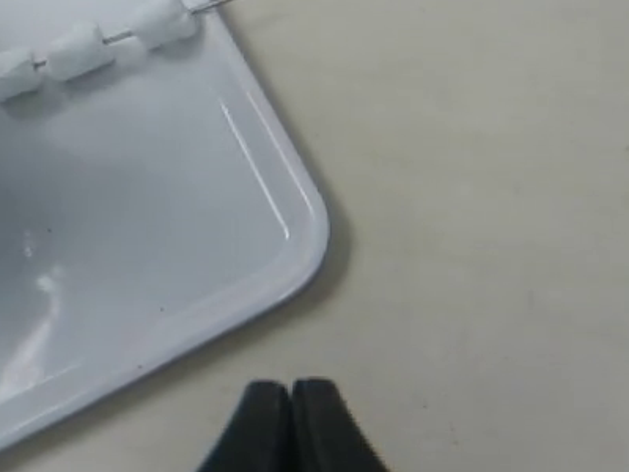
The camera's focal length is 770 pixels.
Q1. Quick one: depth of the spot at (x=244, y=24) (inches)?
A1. 14.2 inches from the camera.

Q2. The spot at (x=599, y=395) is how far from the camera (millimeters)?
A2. Maybe 265 millimeters.

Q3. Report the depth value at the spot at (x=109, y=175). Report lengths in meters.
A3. Depth: 0.331 meters.

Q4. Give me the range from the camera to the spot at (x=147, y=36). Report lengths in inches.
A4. 14.2 inches from the camera.

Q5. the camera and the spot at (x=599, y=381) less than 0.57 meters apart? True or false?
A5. True.

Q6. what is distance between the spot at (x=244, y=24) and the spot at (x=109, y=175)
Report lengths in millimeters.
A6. roughly 96 millimeters

